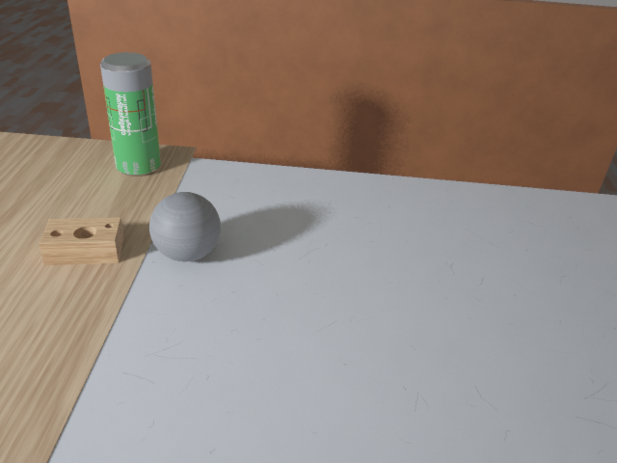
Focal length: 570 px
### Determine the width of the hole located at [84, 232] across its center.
about 2.1 cm

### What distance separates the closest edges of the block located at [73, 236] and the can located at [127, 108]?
about 12.1 cm

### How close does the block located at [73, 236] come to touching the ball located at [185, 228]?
about 3.2 cm

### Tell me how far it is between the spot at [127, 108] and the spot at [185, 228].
about 19.5 cm

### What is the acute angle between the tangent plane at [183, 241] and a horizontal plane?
about 80°

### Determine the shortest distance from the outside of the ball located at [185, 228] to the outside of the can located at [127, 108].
about 12.9 cm

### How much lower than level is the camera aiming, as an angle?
about 35°

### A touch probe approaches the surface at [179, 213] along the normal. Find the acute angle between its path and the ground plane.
about 56°

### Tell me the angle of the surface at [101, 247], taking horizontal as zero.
about 89°

